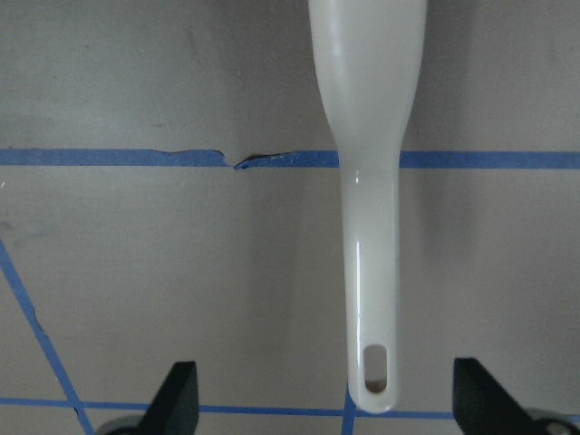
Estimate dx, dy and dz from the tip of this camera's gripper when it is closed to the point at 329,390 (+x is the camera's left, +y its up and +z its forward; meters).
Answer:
(-0.017, -0.082, 0.180)

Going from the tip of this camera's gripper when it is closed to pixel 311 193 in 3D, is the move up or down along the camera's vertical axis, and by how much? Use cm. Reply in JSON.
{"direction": "up", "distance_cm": 7.2}

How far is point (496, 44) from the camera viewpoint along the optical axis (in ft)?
0.62

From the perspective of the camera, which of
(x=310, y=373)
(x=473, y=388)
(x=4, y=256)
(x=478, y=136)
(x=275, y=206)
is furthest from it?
(x=310, y=373)

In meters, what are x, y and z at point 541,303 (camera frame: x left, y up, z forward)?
(-0.163, -0.059, 0.276)

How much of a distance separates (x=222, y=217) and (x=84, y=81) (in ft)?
0.33

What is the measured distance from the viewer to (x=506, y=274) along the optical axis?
264 mm

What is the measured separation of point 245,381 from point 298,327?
7.9 centimetres

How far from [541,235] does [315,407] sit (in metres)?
0.23

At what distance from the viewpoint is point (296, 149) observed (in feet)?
0.73

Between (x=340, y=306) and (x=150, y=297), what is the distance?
130mm

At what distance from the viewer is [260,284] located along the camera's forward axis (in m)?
0.28

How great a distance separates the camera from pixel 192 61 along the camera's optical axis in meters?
0.20

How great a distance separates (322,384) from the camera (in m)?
0.34

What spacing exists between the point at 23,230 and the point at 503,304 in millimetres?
313

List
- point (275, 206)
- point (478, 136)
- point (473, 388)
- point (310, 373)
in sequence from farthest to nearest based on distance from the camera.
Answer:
point (310, 373), point (275, 206), point (478, 136), point (473, 388)

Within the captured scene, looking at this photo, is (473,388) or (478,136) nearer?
(473,388)

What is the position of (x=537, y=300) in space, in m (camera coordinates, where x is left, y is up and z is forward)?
(-0.160, -0.057, 0.275)

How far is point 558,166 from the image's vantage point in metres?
0.22

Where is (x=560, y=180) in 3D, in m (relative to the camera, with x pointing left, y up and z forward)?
(-0.143, 0.018, 0.225)

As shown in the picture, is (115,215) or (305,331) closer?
(115,215)

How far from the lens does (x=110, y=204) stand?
0.809 feet

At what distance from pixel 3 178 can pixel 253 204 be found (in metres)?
0.14

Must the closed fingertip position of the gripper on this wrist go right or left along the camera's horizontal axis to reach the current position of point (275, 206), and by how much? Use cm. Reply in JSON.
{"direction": "left", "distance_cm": 2.3}

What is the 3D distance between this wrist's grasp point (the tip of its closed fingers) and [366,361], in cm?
3.7

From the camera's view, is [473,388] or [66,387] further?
[66,387]

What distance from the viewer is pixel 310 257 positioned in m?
0.26
